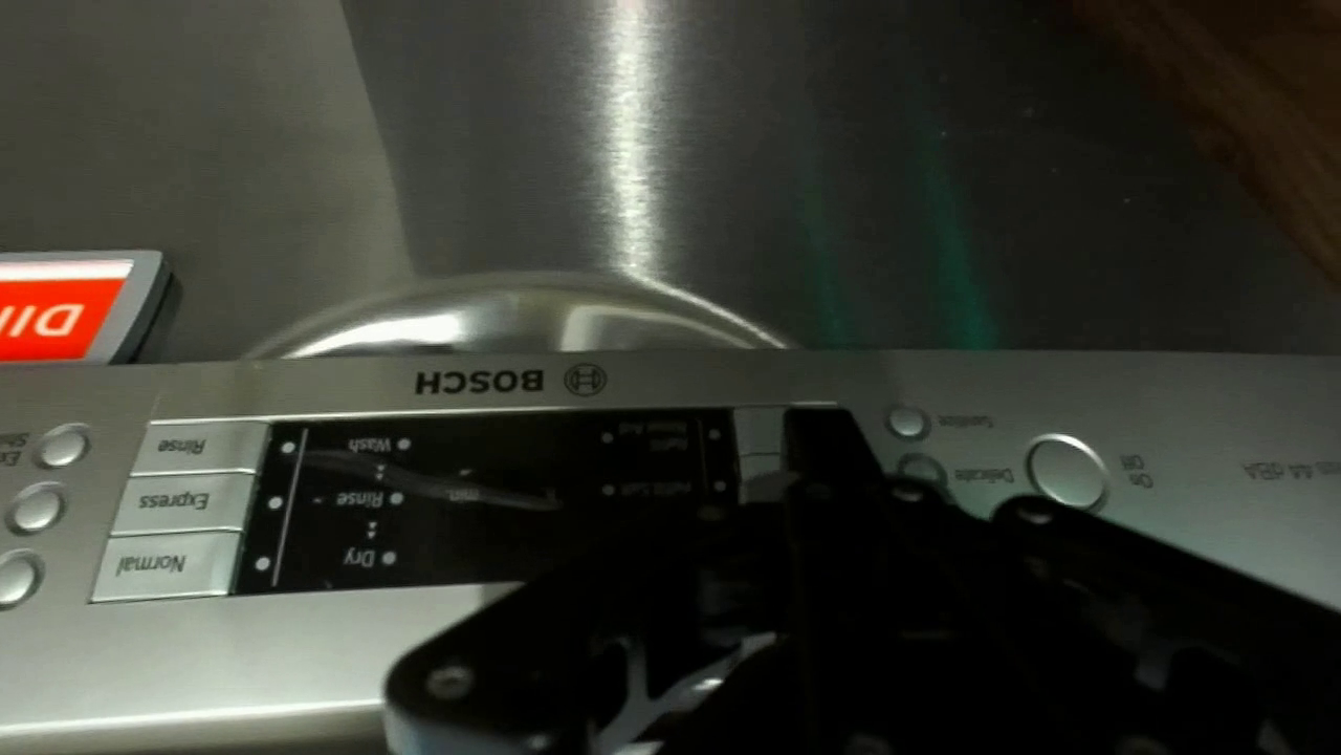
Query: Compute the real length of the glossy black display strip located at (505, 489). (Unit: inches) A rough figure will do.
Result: 5
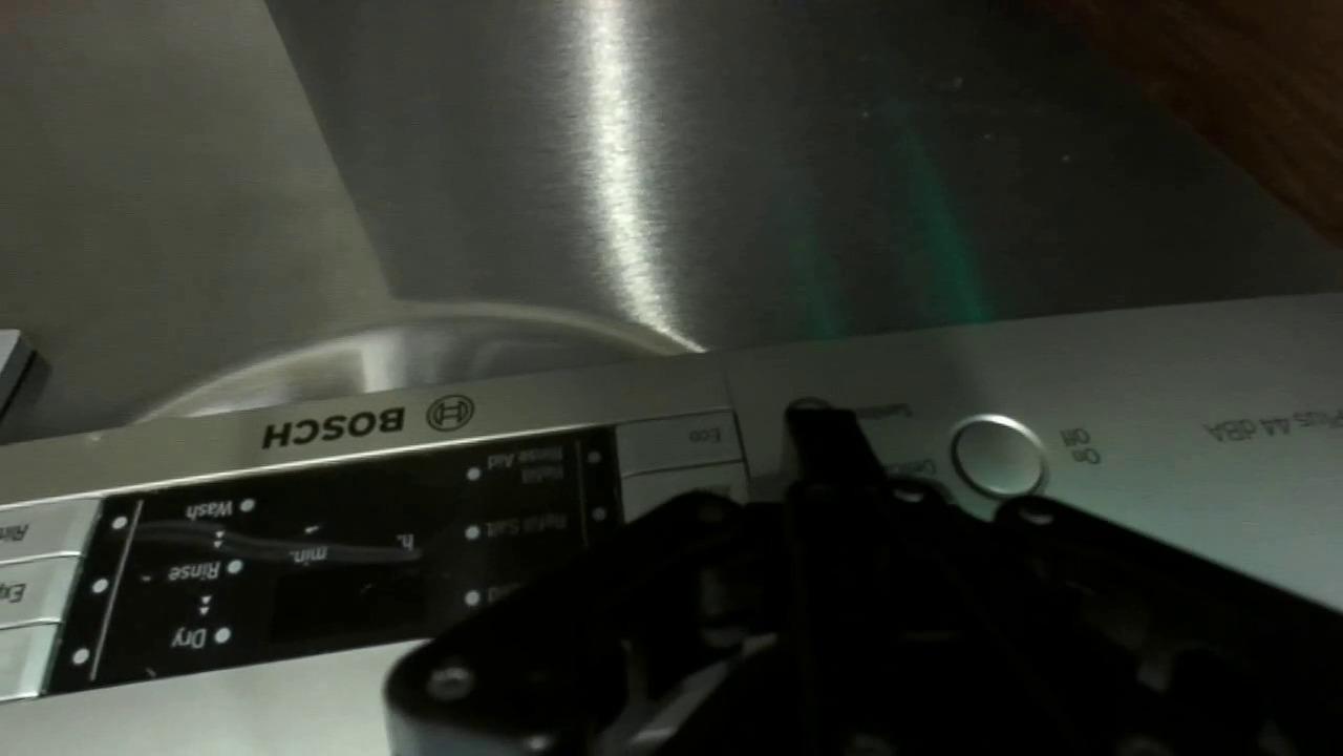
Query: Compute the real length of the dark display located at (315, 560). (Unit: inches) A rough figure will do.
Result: 5
